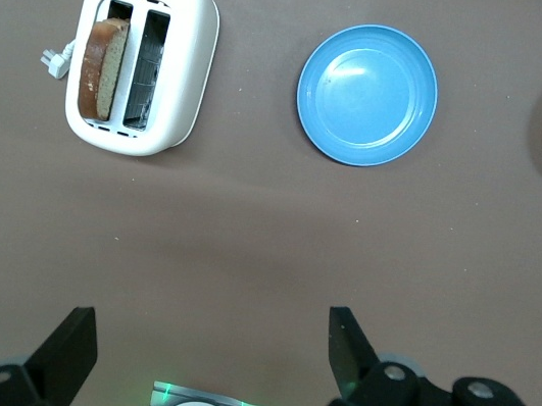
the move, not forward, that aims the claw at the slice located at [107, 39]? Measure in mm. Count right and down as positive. (-117, -165)
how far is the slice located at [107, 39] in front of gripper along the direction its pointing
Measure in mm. 231
